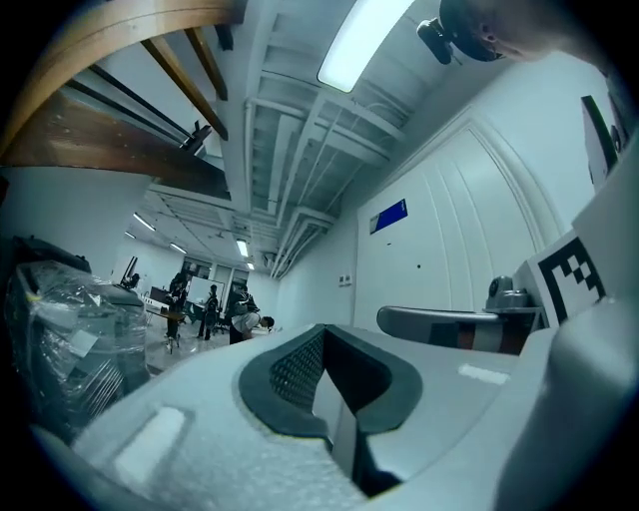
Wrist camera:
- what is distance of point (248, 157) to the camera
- about 109cm
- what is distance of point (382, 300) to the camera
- about 71cm
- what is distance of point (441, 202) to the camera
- about 52cm
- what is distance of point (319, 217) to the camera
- about 166cm
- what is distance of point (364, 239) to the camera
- about 98cm
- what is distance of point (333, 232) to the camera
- about 171cm
